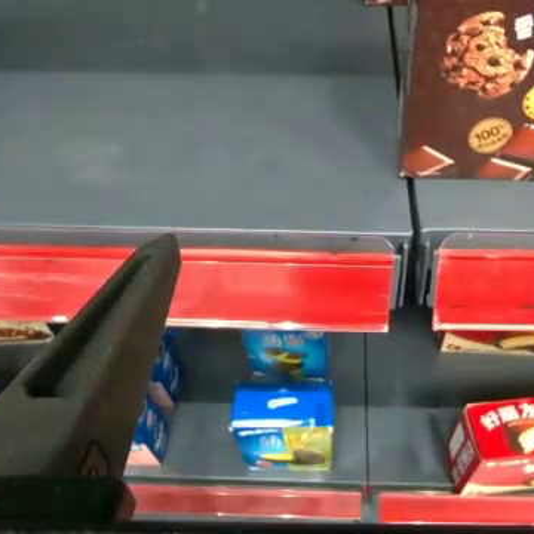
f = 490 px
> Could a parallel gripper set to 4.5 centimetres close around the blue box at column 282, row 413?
no
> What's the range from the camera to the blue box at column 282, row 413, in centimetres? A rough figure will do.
45
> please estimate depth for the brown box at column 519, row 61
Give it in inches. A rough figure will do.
8
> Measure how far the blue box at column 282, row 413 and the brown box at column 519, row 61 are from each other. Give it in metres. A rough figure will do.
0.36
